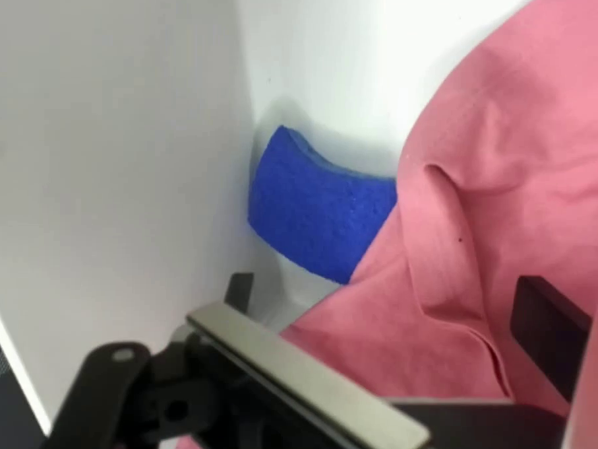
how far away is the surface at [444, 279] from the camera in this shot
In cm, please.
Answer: Approximately 19.9cm.
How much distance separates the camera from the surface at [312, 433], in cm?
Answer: Approximately 7.9cm.
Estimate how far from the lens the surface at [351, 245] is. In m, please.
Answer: Approximately 0.244m.
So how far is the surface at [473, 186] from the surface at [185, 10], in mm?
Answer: Approximately 148mm.
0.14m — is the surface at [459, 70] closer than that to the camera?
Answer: No.
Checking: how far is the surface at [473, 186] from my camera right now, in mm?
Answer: Approximately 189mm.
